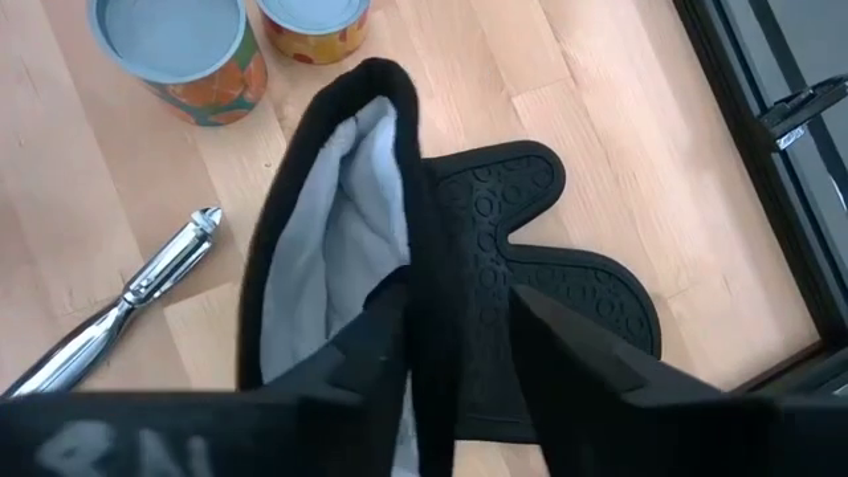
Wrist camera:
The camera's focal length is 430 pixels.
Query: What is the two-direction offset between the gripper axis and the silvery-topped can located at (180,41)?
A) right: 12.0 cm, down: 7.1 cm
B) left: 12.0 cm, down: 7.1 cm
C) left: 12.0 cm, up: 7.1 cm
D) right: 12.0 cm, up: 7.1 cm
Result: C)
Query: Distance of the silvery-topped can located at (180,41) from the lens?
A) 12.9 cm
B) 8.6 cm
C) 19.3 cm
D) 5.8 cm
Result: C)
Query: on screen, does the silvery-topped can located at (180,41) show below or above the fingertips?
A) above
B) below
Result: A)
